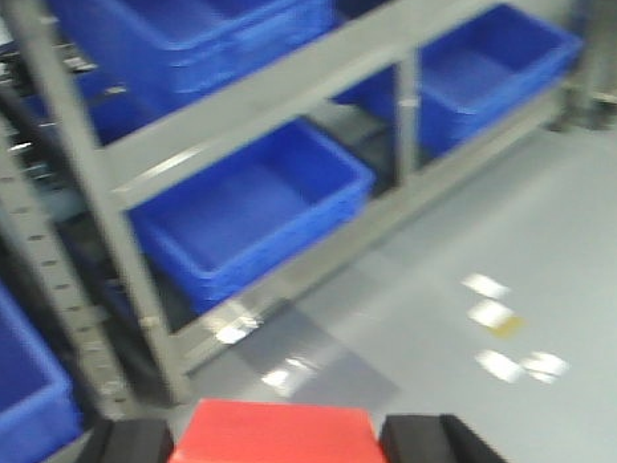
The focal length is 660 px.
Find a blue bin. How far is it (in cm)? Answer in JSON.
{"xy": [226, 226], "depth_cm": 139.6}
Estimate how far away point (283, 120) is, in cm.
110.5
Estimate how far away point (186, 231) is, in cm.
139.0
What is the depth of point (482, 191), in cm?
161.1
